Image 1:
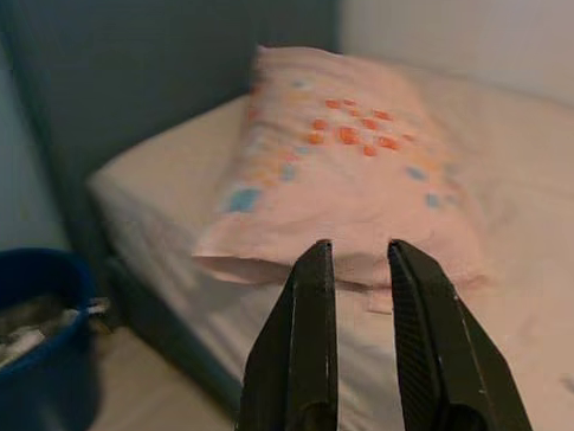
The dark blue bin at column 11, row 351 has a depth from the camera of 880 mm.
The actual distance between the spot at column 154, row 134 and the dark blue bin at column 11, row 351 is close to 466 mm.
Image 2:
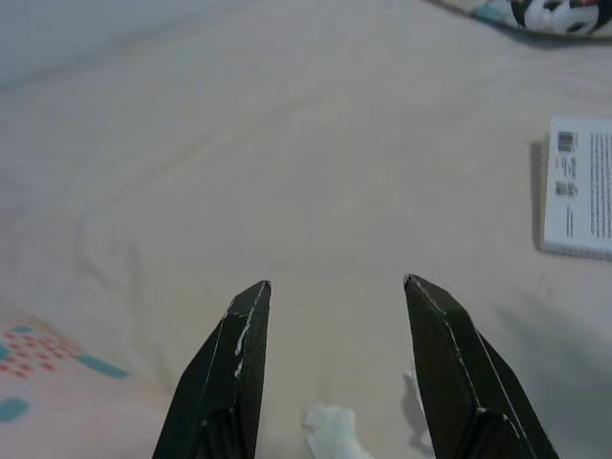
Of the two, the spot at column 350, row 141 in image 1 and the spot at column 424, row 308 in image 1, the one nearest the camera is the spot at column 424, row 308 in image 1.
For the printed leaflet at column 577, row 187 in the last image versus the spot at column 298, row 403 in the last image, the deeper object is the printed leaflet at column 577, row 187 in the last image.
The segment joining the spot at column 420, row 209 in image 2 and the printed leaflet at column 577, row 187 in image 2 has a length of 132 mm.
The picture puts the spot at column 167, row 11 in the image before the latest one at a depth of 892 mm.
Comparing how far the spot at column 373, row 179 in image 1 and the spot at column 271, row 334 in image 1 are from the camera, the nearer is the spot at column 271, row 334 in image 1.
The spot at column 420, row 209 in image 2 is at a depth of 368 mm.
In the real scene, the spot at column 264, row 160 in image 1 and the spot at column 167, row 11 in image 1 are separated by 418 mm, point to point.
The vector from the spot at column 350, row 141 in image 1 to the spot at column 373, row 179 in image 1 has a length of 82 mm.
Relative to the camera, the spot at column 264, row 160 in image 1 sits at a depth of 674 mm.
